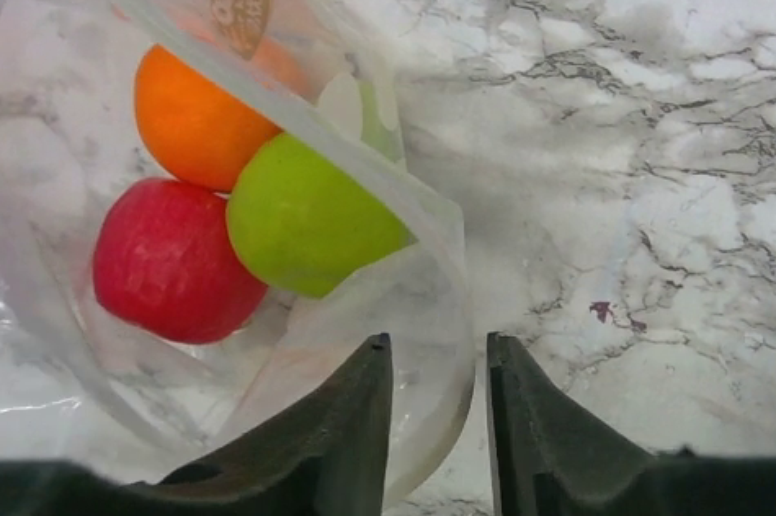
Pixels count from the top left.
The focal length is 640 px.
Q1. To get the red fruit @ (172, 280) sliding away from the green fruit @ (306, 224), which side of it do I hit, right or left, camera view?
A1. Right.

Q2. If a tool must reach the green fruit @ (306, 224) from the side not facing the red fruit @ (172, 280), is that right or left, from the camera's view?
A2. Right.

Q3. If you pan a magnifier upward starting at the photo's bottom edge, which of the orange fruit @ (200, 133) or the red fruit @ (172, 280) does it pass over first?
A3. The red fruit.

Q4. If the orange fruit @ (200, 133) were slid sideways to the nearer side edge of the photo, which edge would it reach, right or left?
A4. Left.

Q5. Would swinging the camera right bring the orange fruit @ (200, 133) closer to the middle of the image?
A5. No.

